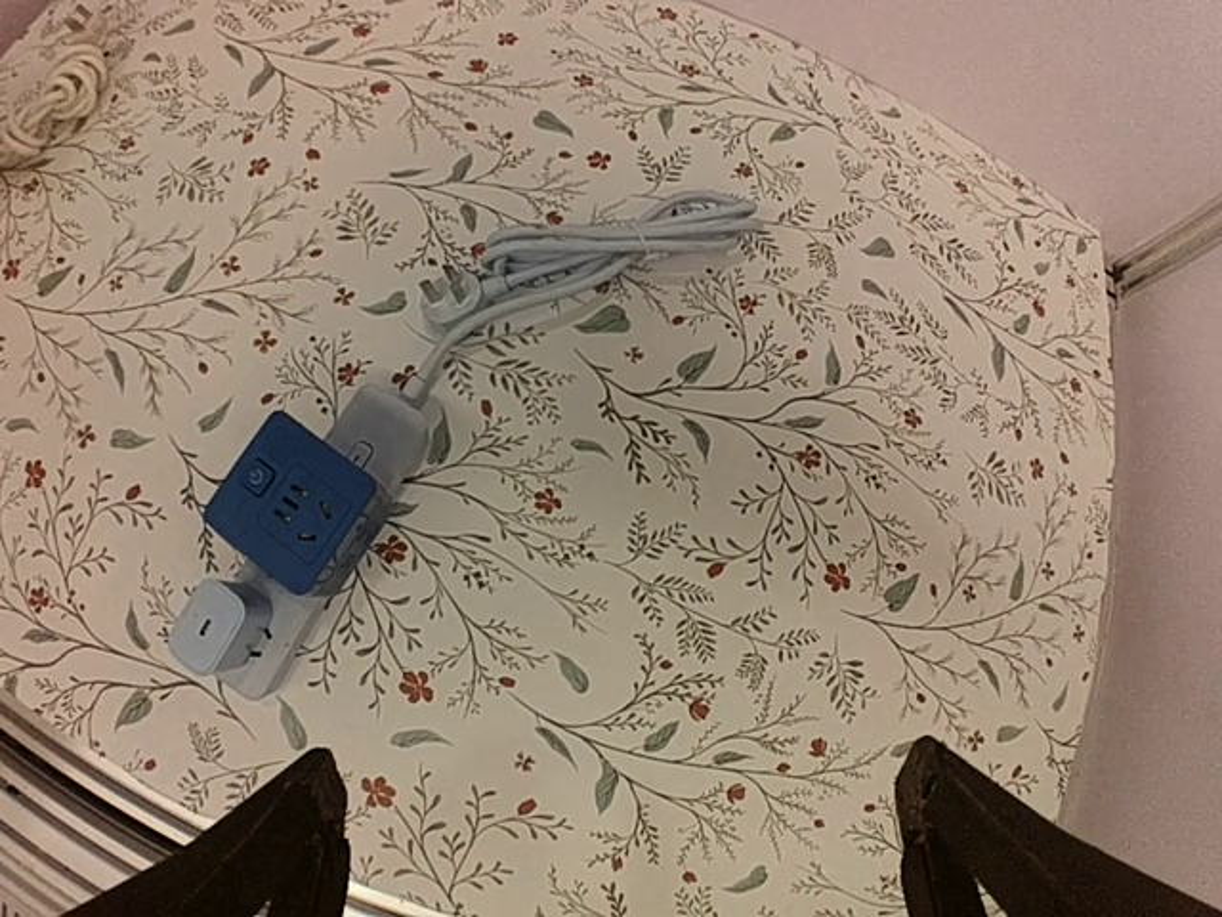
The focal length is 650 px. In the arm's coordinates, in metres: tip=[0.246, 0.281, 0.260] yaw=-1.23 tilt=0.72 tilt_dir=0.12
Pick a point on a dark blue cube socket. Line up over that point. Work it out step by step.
Dark blue cube socket: at (294, 505)
Going straight down, the gripper lands at: (534, 679)
Error right in the image ~ -0.105 m
Error up in the image ~ 0.073 m
Image right, in the arm's axes = (cos(yaw), sin(yaw)) = (cos(-1.23), sin(-1.23)) = (0.334, -0.942)
Image up, in the arm's axes = (-sin(yaw), cos(yaw)) = (0.942, 0.334)
Move = error right * image right + error up * image up = -0.105 * (0.334, -0.942) + 0.073 * (0.942, 0.334) = (0.034, 0.123) m
Goal = tip + move = (0.246, 0.281) + (0.034, 0.123) = (0.280, 0.404) m
Distance to move = sqrt(0.034**2 + 0.123**2) = 0.128 m
Lined up to begin with (within 0.02 m)? 0.128 >= 0.02, so no
